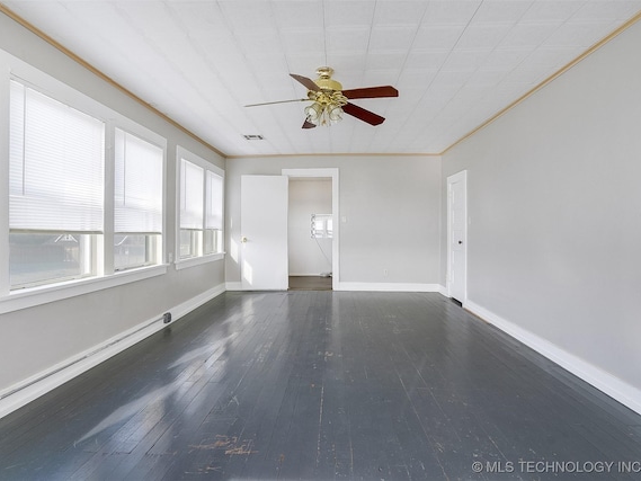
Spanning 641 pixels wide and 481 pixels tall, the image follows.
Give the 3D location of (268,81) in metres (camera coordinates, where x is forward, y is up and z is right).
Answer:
(2.77, 1.46, -0.48)

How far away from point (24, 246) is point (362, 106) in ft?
10.3

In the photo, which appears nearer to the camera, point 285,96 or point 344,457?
point 344,457

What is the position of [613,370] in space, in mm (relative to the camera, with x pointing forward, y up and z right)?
(2148, -912, 2060)

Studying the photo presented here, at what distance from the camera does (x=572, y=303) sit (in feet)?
8.23

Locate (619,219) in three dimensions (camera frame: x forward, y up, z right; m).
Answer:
(2.11, 0.15, 2.06)

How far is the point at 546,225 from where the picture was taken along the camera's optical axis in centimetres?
282

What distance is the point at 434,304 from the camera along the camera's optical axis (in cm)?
470

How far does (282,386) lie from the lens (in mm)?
2228

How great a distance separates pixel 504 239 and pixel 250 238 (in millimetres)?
3961

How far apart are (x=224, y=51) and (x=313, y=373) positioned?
2622 millimetres

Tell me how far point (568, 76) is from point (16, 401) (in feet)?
15.4

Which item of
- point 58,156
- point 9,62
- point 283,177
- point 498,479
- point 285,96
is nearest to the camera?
point 498,479

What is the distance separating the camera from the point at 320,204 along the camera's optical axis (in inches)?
296

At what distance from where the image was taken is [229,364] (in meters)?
2.57

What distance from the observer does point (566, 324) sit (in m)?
2.58

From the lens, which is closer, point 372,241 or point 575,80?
point 575,80

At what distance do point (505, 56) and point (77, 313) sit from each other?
13.0 feet

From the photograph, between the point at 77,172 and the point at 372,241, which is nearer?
the point at 77,172

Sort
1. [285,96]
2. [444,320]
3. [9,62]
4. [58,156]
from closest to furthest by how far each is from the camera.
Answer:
[9,62], [58,156], [285,96], [444,320]

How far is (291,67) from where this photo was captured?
2519 millimetres

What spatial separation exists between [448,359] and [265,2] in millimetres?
3051

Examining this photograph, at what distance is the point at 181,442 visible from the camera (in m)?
1.63
